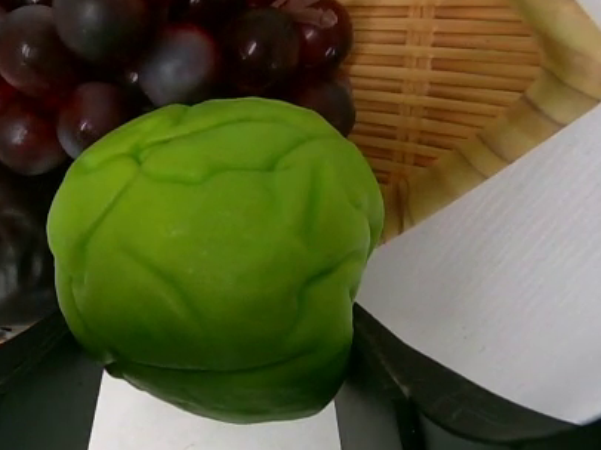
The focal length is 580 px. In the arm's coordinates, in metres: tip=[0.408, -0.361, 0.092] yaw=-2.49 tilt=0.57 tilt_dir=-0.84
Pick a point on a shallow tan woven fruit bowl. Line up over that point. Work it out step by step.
Shallow tan woven fruit bowl: at (477, 59)
Going straight down, the gripper lands at: (216, 307)
Error right in the picture ≈ 0.066 m
Error up in the picture ≈ 0.060 m
Picture right, in the arm's axes = (cos(yaw), sin(yaw)) = (cos(-2.49), sin(-2.49)) = (-0.795, -0.606)
Picture up, in the arm's axes = (-sin(yaw), cos(yaw)) = (0.606, -0.795)
Move = error right · picture right + error up · picture up = 0.066 · (-0.795, -0.606) + 0.060 · (0.606, -0.795) = (-0.016, -0.088) m
New position = tip + move = (0.408, -0.361) + (-0.016, -0.088) = (0.392, -0.449) m
Length of the move = √((-0.016)² + (-0.088)²) = 0.089 m
Already lined up (within 0.02 m)? 0.089 ≥ 0.02, so no
